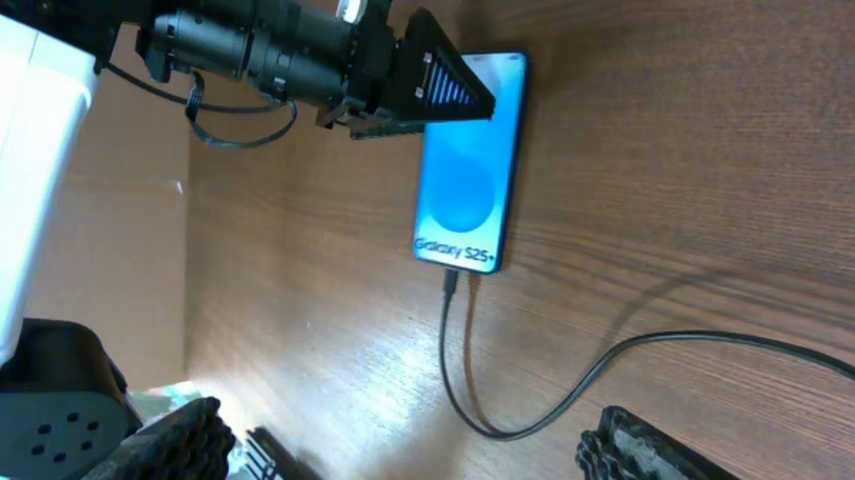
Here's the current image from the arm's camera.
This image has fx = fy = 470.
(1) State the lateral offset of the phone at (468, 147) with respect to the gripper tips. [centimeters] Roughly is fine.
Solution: right: 4 cm
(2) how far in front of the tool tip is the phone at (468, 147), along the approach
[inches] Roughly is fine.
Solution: 11 in
